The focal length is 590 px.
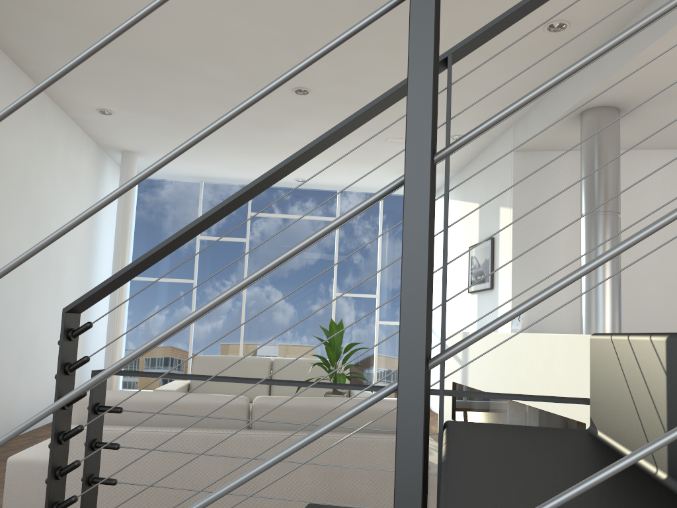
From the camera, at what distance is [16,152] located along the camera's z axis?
380 cm

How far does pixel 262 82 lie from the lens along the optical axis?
383 cm

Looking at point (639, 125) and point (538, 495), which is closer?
point (538, 495)

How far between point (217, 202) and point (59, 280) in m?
2.30

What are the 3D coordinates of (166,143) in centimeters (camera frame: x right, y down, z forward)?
(-154, -112, 524)

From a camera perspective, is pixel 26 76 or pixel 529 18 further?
pixel 26 76

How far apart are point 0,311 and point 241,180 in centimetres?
319

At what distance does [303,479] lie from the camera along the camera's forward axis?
203cm

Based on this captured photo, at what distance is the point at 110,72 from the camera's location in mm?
3781

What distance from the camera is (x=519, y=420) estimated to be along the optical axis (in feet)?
10.9

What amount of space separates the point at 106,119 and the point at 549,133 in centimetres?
336

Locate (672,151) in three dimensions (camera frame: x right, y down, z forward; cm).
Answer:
(238, -84, 418)

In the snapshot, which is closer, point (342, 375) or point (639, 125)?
point (342, 375)

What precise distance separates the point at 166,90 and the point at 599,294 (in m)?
3.10

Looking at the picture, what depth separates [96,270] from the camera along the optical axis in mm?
5498

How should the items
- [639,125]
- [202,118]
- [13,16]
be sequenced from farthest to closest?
[202,118] > [639,125] > [13,16]

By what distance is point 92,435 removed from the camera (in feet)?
4.10

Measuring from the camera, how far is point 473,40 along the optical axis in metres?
1.07

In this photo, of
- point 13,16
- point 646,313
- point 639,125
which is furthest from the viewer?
point 646,313

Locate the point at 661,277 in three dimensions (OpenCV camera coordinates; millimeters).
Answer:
(2262, 57, 4106)

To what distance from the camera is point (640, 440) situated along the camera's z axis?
0.74m

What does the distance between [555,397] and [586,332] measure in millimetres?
2524

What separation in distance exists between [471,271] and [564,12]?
2618 mm
